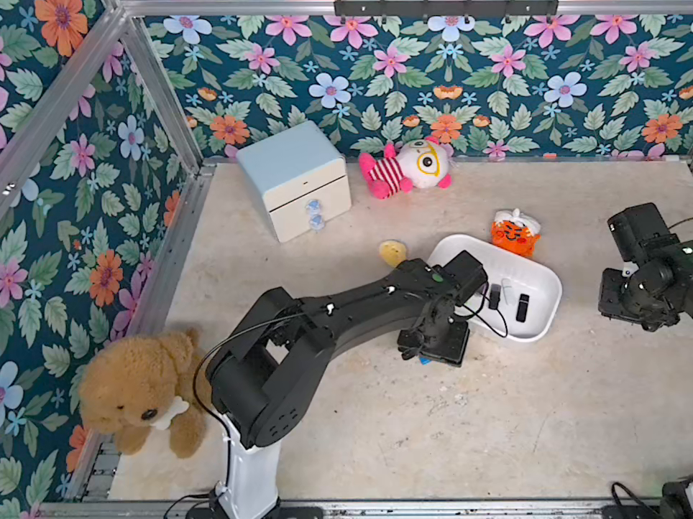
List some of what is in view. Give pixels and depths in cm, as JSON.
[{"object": "black hook rail", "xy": [382, 6], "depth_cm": 93.8}, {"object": "brown teddy bear", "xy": [133, 386], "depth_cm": 70.0}, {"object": "orange tiger plush pouch", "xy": [517, 231], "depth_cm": 103.4}, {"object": "white pink fish plush", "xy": [405, 166], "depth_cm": 112.6}]
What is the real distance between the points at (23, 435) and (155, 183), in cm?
52.7
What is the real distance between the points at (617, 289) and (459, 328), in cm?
24.5
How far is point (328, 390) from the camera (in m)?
0.897
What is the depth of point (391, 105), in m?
1.156
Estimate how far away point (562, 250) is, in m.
1.081
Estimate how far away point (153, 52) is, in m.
1.041
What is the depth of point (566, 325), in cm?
95.7
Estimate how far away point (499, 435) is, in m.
0.844
